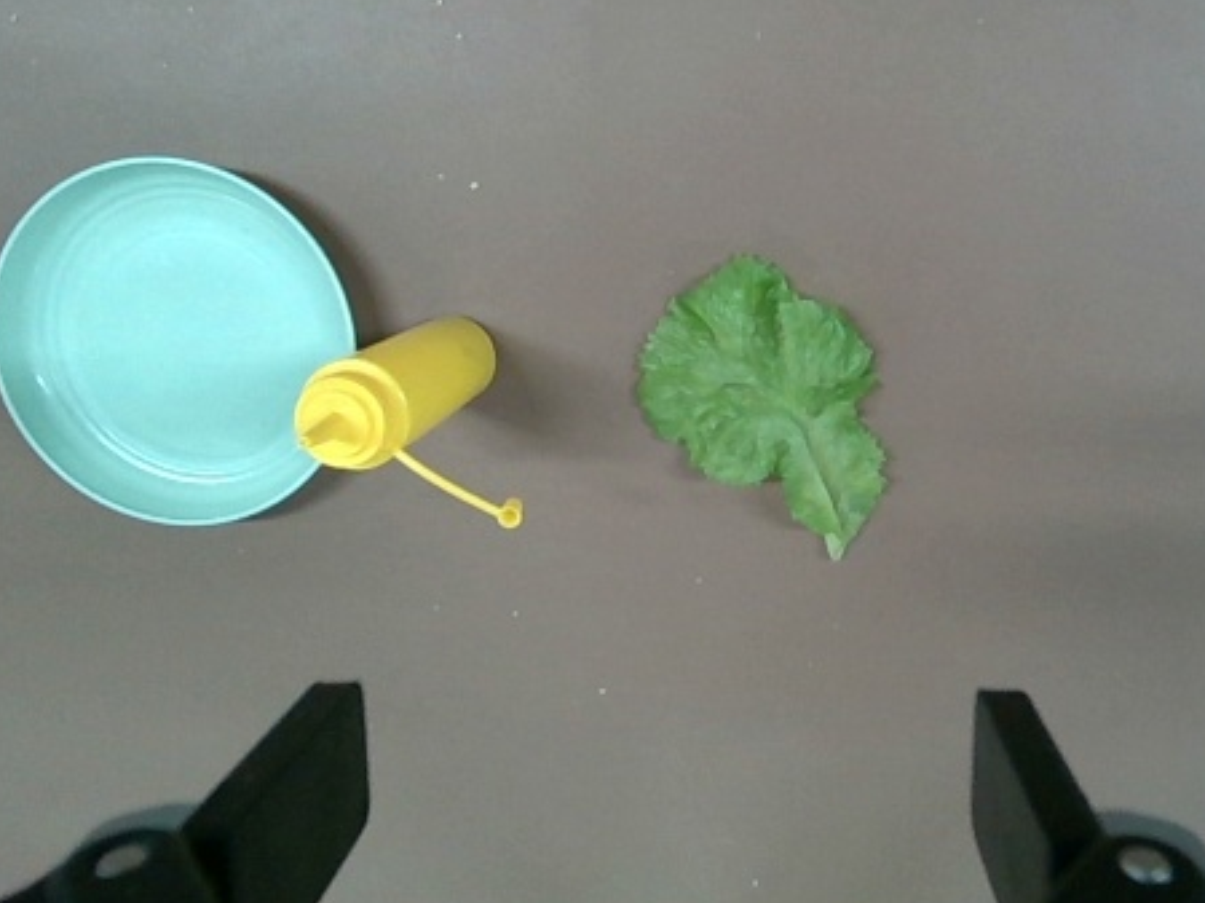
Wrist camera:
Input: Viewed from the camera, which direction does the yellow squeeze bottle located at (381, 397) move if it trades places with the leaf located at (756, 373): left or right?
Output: right
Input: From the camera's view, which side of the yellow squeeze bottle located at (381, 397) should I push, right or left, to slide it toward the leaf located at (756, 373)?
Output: left
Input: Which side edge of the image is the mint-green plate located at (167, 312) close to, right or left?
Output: left
